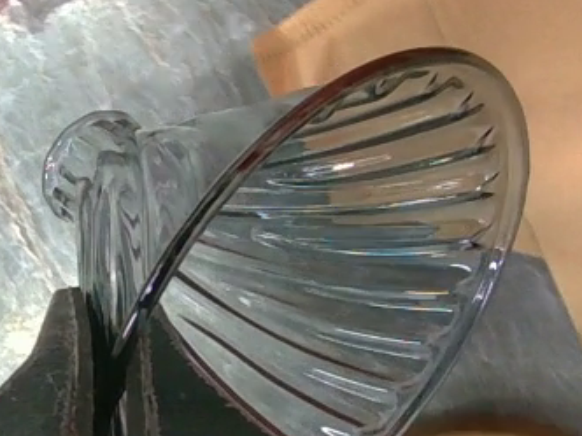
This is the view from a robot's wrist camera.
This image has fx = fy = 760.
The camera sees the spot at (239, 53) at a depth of 205 mm.
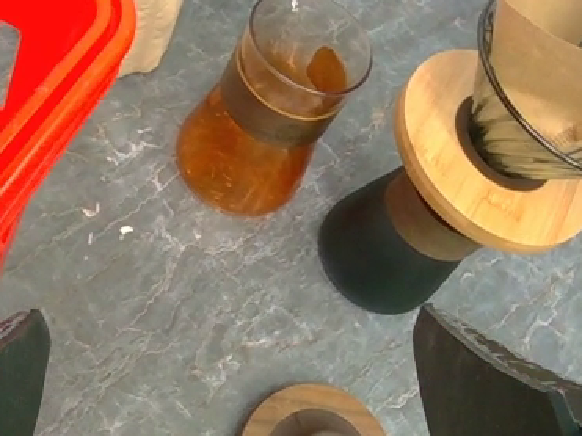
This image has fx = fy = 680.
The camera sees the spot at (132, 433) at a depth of 363 mm.
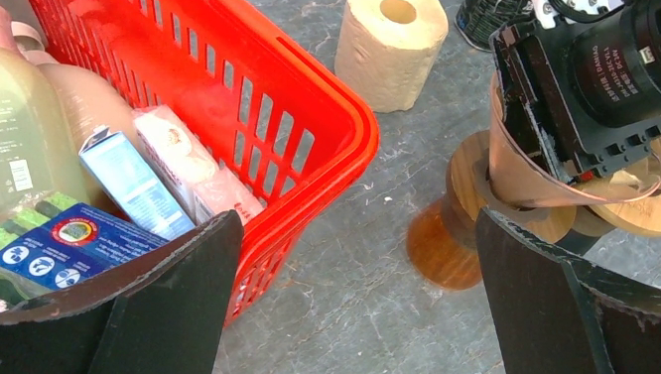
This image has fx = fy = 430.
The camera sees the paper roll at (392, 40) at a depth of 414 mm.
